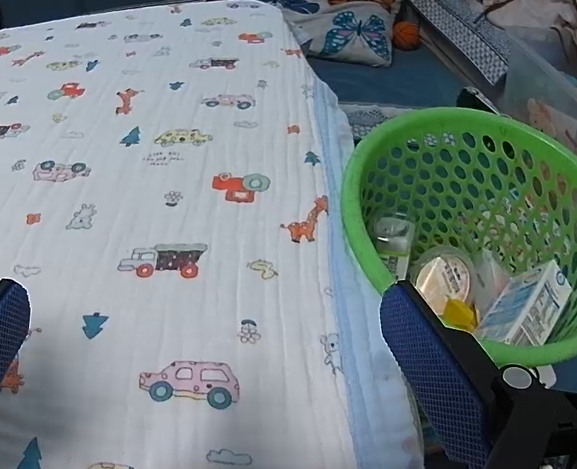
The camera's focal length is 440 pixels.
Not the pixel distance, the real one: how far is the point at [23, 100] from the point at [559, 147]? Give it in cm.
The distance is about 58.3 centimetres.
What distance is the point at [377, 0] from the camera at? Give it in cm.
Somewhere near 115.5 centimetres.
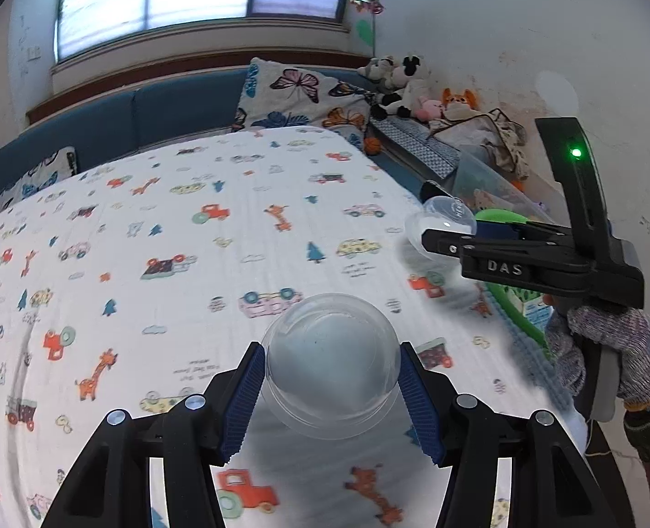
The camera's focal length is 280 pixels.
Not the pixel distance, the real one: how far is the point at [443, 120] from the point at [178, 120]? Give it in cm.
The distance is about 110.0 centimetres.
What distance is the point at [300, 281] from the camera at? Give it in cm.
Somewhere near 25.6 centimetres.
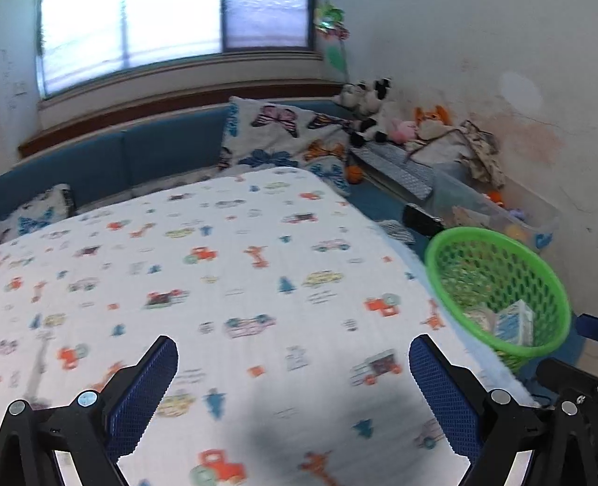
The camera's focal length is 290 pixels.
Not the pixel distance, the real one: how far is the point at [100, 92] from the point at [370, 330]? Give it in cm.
The distance is about 206.1 centimetres.
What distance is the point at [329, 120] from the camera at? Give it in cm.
Somewhere near 130.2 centimetres.
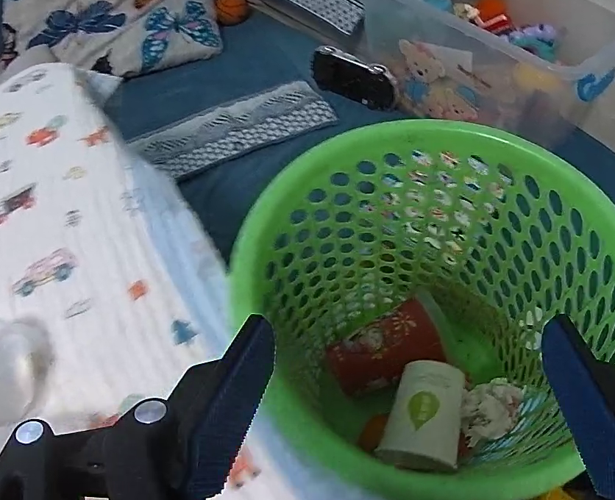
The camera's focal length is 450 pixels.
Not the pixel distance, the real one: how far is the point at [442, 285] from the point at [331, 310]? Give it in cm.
The distance is about 12.0 centimetres.
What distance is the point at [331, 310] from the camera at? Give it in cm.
Somewhere near 43.7 centimetres.
